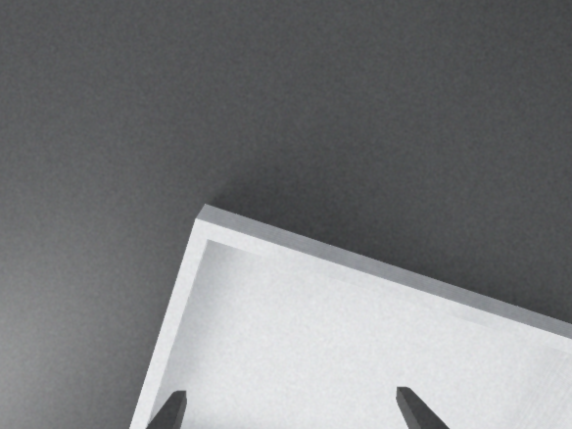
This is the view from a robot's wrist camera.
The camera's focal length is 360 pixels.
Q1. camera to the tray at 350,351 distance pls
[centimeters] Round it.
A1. I'd say 16 cm.

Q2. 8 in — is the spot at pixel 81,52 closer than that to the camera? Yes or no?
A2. yes

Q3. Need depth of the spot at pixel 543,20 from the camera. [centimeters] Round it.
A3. Close to 13 cm.

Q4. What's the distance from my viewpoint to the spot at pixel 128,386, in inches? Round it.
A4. Estimated at 6 in.

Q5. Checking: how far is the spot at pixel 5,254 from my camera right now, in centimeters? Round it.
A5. 14 cm.

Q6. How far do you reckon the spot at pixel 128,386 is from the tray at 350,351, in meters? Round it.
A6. Roughly 0.10 m in a straight line.

